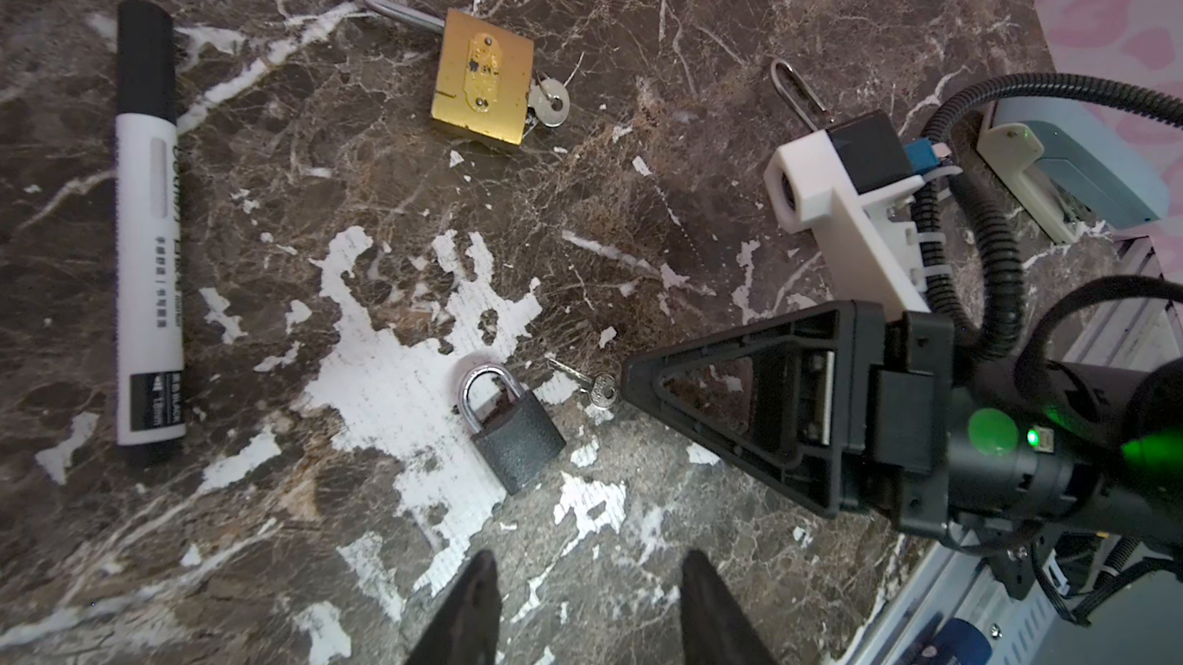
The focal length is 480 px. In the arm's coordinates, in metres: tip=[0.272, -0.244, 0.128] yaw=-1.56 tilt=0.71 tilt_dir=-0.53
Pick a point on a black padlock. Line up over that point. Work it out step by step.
Black padlock: at (516, 429)
Where the gripper would land: (465, 467)
Error right in the image ≈ 0.018 m
Error up in the image ≈ 0.016 m
Image right, in the arm's axes = (cos(yaw), sin(yaw)) = (cos(-1.56), sin(-1.56)) = (0.011, -1.000)
Image up, in the arm's axes = (-sin(yaw), cos(yaw)) = (1.000, 0.011)
Move = error right · image right + error up · image up = 0.018 · (0.011, -1.000) + 0.016 · (1.000, 0.011) = (0.016, -0.018) m
Goal = tip + move = (0.272, -0.244) + (0.016, -0.018) = (0.288, -0.262) m
Length of the move = √(0.016² + (-0.018)²) = 0.024 m
Lined up already (within 0.02 m)? 0.024 ≥ 0.02, so no
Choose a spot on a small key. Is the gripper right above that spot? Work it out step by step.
Small key: at (592, 382)
Where the gripper would land: (465, 467)
Error right in the image ≈ 0.059 m
Error up in the image ≈ 0.032 m
Image right, in the arm's axes = (cos(yaw), sin(yaw)) = (cos(-1.56), sin(-1.56)) = (0.011, -1.000)
Image up, in the arm's axes = (-sin(yaw), cos(yaw)) = (1.000, 0.011)
Move = error right · image right + error up · image up = 0.059 · (0.011, -1.000) + 0.032 · (1.000, 0.011) = (0.033, -0.059) m
Goal = tip + move = (0.272, -0.244) + (0.033, -0.059) = (0.305, -0.303) m
Length of the move = √(0.033² + (-0.059)²) = 0.068 m
Lined up (within 0.02 m)? 0.068 ≥ 0.02, so no
